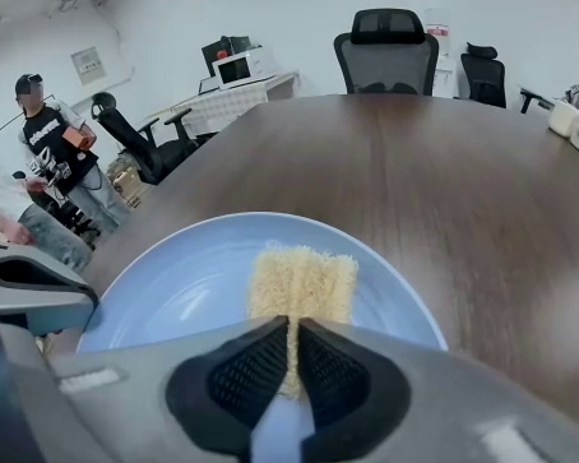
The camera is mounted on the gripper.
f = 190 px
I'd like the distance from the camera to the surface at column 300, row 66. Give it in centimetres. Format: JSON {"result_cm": 205.8}
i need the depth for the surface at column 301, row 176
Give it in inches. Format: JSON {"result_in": 10.0}
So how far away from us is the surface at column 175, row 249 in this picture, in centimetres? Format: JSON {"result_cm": 16.4}
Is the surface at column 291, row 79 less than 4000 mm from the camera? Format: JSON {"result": true}
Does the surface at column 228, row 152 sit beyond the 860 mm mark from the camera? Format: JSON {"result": false}
